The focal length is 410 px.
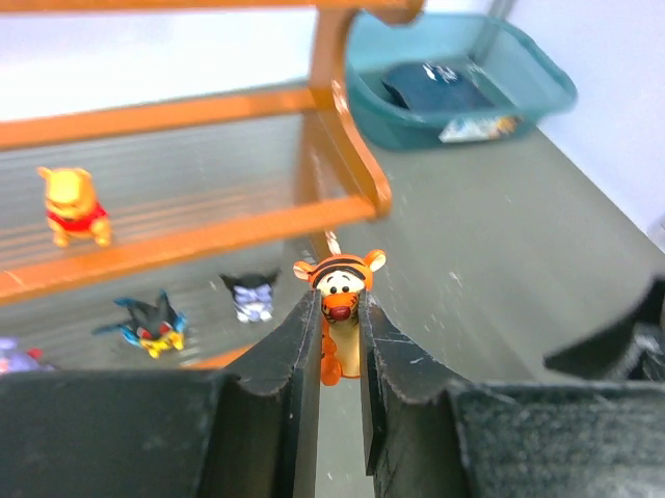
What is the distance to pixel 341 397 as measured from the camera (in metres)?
0.377

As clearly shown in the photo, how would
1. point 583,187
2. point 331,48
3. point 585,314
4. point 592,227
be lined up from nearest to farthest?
point 331,48
point 585,314
point 592,227
point 583,187

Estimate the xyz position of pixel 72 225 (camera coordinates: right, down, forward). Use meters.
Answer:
(-0.154, -0.014, 0.234)

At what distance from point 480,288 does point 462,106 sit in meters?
0.311

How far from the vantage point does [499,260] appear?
0.504m

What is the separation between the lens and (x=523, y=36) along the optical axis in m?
0.685

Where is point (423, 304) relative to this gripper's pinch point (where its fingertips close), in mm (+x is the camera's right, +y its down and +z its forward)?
(94, 42, 301)

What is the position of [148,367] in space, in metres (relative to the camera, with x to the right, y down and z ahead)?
(-0.167, 0.104, 0.355)

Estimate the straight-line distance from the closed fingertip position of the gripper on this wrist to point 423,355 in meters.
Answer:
0.063

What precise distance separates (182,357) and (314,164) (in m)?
0.209

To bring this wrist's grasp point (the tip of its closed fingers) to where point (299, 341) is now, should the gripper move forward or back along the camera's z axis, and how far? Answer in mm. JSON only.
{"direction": "back", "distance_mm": 53}

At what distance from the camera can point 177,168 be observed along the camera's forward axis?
0.976 feet

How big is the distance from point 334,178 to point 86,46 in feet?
1.286

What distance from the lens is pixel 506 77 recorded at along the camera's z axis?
2.361ft

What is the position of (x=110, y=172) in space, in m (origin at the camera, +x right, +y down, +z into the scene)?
(-0.159, -0.054, 0.283)

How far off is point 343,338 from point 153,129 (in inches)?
9.86

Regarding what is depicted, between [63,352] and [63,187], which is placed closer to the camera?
[63,187]

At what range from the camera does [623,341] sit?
31.7cm

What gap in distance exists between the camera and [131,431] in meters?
0.031

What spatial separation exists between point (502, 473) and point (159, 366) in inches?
14.93

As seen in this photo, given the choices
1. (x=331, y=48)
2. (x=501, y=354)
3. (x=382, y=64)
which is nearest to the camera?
(x=331, y=48)

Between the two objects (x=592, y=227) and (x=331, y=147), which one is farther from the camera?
(x=592, y=227)

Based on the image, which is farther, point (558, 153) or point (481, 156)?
point (558, 153)

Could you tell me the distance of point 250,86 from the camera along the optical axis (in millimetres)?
613

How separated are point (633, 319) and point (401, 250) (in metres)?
0.238

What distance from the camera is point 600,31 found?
0.610m

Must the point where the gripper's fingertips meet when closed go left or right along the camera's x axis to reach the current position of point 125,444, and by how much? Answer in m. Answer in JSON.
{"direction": "left", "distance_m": 0.017}
